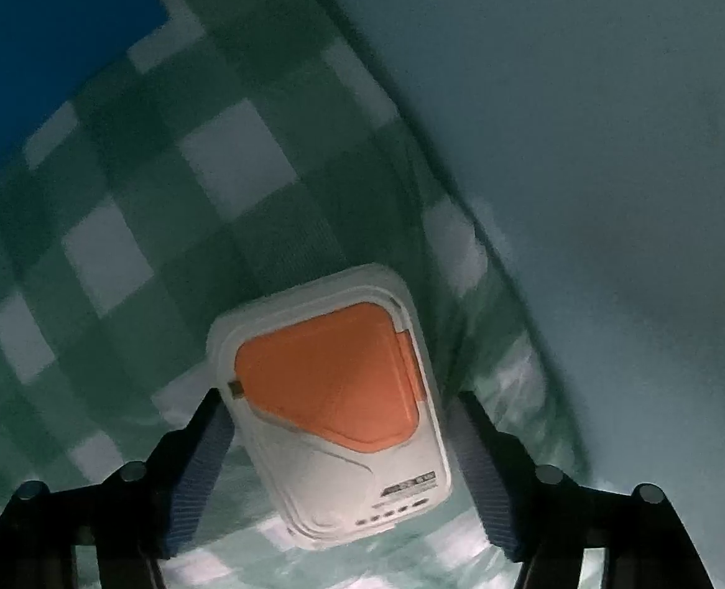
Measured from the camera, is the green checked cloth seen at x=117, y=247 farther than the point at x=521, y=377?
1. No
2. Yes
1.
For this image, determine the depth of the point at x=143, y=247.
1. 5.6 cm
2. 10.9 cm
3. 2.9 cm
2.
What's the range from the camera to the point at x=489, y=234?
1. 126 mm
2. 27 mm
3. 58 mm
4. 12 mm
1.
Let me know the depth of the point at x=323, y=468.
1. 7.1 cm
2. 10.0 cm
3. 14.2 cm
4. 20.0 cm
2.
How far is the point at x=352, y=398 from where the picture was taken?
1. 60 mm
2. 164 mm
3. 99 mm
3.
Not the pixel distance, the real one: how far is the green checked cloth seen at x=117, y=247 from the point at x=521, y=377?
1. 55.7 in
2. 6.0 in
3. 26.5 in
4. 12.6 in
2.
